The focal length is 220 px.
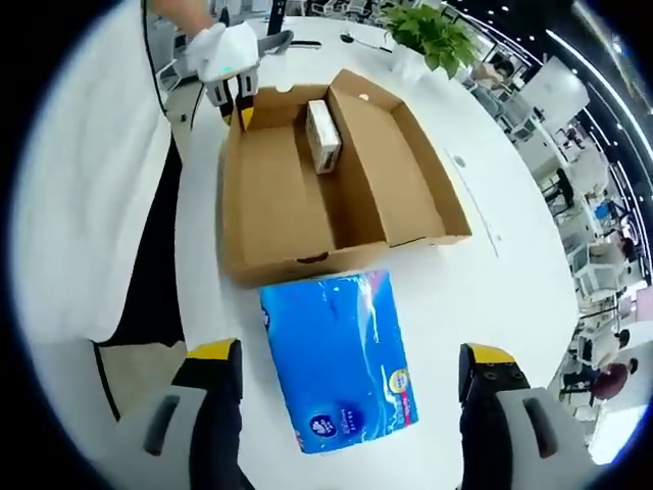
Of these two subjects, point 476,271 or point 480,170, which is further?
point 480,170

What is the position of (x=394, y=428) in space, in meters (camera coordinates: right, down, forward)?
(0.039, 0.139, 0.122)

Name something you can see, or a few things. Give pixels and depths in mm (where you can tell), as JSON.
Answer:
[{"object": "blue tissue pack", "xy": [342, 359], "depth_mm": 132}, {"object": "potted plant", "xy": [429, 31]}, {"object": "shoe box", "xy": [306, 194], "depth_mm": 307}, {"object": "white table", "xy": [510, 286], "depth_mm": 368}]

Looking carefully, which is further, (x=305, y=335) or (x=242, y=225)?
(x=242, y=225)

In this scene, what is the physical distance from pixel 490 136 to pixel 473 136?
0.169 metres

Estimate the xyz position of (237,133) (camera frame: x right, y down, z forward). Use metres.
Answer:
(-0.160, -0.174, 0.260)

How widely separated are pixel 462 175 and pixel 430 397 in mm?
470

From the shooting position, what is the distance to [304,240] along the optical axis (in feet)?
0.930

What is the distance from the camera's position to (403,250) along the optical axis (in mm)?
320

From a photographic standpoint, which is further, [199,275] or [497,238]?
[497,238]

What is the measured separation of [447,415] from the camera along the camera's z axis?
0.240 metres

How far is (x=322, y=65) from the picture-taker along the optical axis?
47.8cm

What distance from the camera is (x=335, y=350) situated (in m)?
0.134

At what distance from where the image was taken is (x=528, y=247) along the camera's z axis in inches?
17.31

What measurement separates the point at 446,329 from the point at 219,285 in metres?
0.331

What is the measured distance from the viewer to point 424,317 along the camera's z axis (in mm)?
291

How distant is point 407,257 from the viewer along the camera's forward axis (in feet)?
1.042

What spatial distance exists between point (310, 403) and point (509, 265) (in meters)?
0.490
